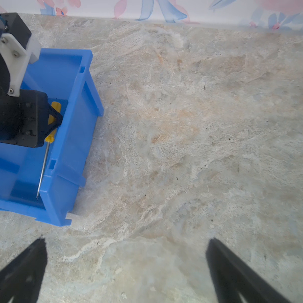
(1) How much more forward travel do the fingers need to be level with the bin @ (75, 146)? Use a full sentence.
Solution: The bin @ (75, 146) lies ahead of the gripper tips, along the gripper axis, by 7.1in.
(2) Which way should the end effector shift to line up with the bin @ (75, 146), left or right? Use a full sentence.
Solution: To line up with the bin @ (75, 146), the gripper must shift left.
